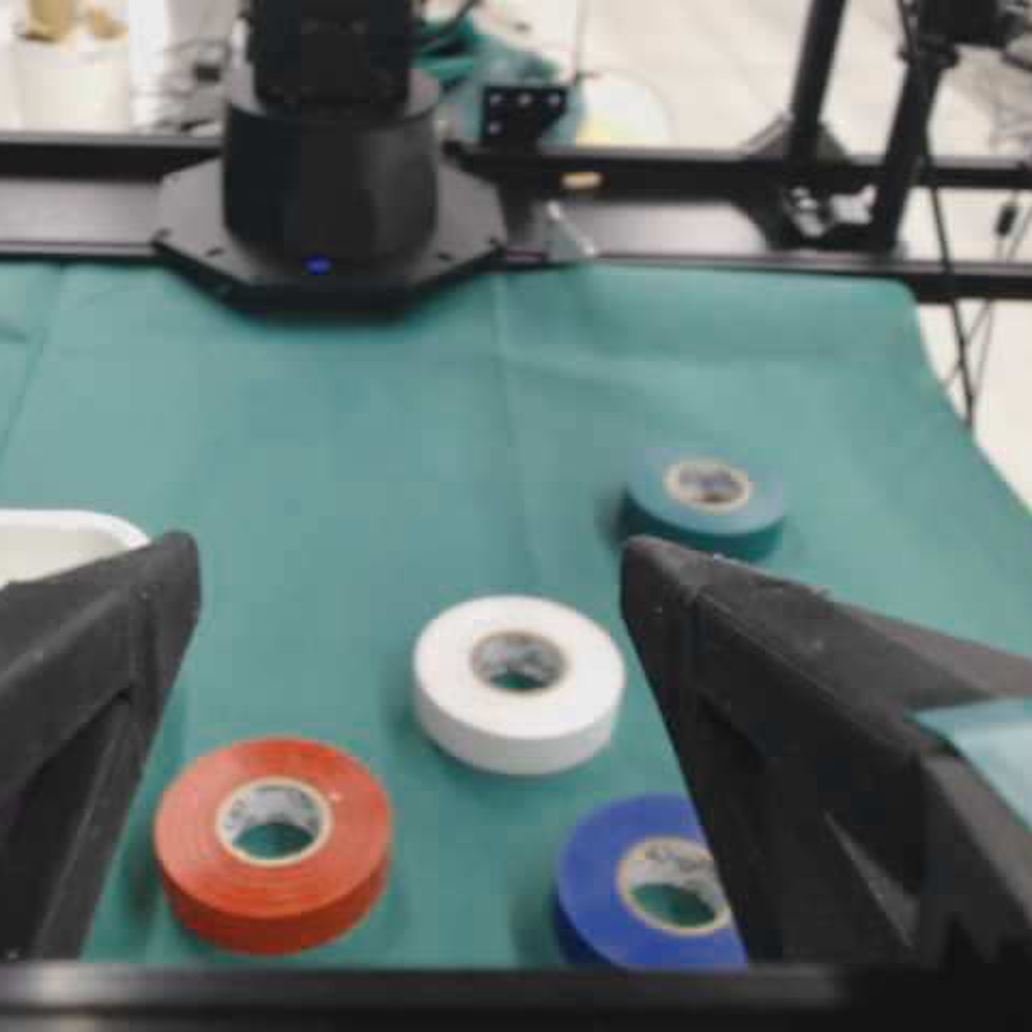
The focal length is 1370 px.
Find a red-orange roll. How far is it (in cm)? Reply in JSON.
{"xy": [254, 904], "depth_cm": 40.6}
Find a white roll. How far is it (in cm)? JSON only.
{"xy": [517, 676], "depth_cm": 52.2}
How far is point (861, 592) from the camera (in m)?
0.58
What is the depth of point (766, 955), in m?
0.12
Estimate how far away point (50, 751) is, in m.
0.12
